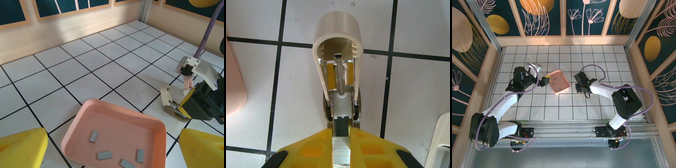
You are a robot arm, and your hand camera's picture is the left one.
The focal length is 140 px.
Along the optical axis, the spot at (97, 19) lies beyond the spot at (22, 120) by 11.7 inches.
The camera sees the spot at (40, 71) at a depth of 16.8 inches.
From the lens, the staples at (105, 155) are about 10.6 inches away.
